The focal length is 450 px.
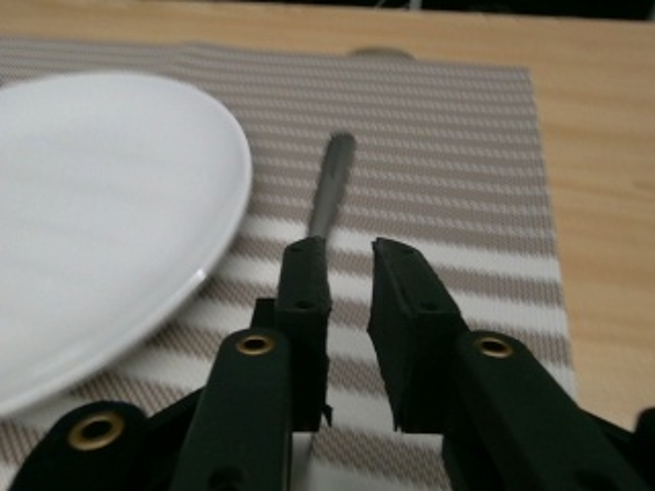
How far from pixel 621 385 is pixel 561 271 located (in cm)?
4.5

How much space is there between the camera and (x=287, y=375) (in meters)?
0.064

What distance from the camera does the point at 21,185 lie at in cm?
20.5

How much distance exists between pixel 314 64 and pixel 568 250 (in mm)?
188

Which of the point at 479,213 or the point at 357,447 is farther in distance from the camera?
the point at 479,213

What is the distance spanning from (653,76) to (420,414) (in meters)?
0.279

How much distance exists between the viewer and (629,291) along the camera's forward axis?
165mm

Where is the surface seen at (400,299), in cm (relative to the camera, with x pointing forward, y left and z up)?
(8.2, -1.3, -1.0)

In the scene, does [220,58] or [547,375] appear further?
[220,58]

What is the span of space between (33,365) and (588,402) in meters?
0.176

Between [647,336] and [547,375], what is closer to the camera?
[547,375]

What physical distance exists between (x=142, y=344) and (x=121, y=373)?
1.2 cm

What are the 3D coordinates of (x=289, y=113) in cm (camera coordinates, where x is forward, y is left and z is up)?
(24.5, 2.1, 7.3)

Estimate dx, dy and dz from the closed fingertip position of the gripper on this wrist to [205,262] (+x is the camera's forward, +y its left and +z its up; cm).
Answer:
(3.9, 4.6, 0.3)

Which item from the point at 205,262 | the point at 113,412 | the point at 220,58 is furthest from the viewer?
the point at 220,58

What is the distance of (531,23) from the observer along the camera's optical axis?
1.023 ft

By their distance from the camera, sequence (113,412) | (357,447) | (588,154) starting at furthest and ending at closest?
(588,154), (357,447), (113,412)

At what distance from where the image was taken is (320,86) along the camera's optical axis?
26.3 centimetres

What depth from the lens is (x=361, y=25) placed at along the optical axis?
319 mm

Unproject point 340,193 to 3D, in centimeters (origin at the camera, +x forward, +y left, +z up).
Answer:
(20.0, -0.6, 2.3)

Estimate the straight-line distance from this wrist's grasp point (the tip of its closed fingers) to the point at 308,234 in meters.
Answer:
0.073

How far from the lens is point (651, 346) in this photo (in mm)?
151

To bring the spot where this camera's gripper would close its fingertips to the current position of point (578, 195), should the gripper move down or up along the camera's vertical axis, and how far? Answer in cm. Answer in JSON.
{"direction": "up", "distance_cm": 3.1}

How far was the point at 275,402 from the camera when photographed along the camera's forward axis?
0.058m

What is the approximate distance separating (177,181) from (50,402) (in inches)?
4.11

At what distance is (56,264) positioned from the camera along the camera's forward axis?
173 millimetres

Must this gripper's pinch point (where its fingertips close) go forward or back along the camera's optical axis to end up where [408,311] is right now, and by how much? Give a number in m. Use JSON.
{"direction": "back", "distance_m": 0.035}
